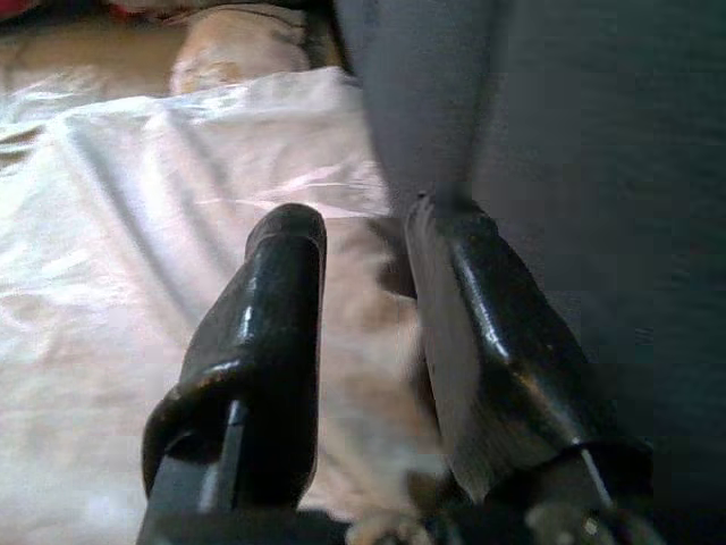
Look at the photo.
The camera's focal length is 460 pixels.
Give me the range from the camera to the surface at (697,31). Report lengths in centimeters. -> Roughly 8.3 cm.
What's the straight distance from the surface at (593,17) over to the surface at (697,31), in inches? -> Roughly 1.2 in.
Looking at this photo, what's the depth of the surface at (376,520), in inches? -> Roughly 2.2 in.
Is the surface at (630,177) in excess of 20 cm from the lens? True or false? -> False.
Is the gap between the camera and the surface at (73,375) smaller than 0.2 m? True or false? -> False.
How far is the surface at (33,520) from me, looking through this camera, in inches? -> Roughly 8.3 in.
